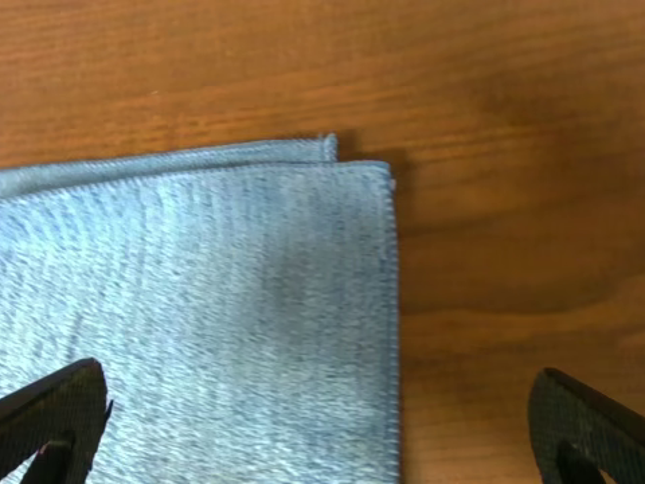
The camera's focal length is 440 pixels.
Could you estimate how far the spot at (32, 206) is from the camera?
0.19 m
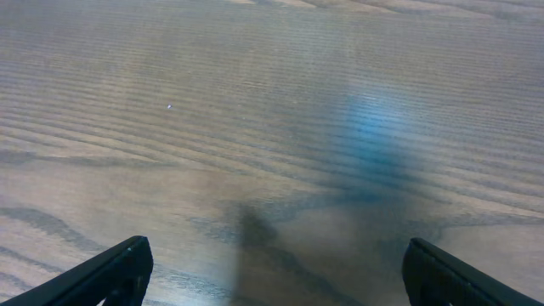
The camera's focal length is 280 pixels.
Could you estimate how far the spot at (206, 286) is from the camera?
0.17 m
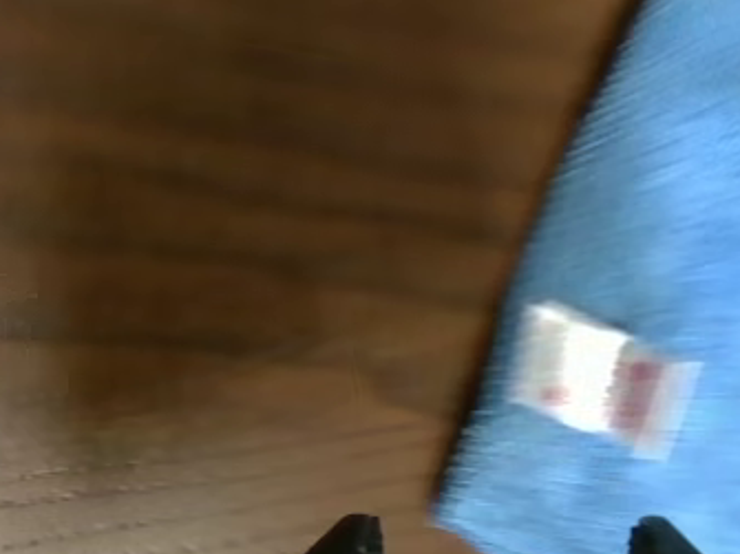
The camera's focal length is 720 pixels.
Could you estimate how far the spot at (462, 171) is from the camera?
0.14 m
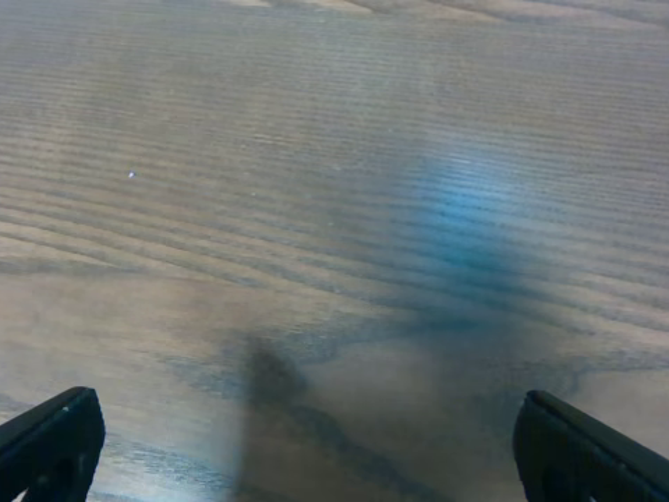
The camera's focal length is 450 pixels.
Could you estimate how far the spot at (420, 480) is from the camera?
0.16 m
